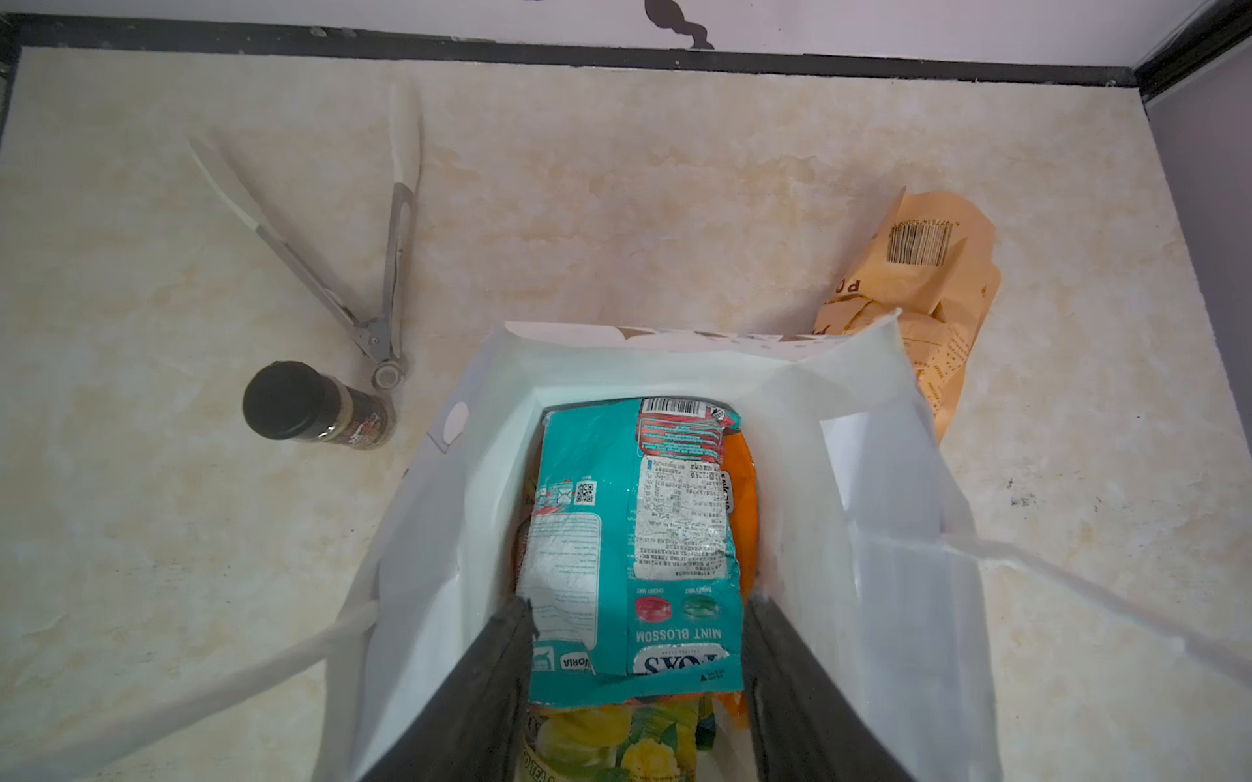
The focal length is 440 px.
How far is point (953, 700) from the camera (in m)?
0.11
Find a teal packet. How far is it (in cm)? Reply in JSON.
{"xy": [628, 579], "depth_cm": 22.2}
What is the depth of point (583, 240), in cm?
39.1
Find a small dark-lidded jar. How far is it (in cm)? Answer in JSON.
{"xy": [297, 405], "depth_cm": 24.1}
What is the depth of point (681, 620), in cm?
21.5
